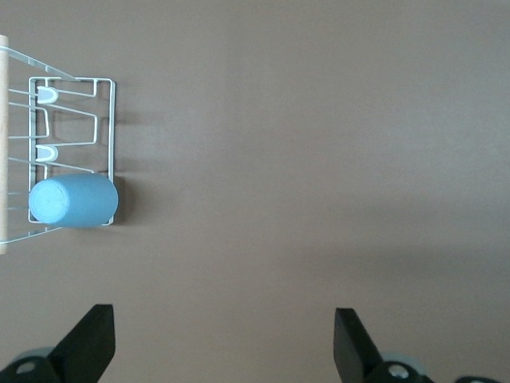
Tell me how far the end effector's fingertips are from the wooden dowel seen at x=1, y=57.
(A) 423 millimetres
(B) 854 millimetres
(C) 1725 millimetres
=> A
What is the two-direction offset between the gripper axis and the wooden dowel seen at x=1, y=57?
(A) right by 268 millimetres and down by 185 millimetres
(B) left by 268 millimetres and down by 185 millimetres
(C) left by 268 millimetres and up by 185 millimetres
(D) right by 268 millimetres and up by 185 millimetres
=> C
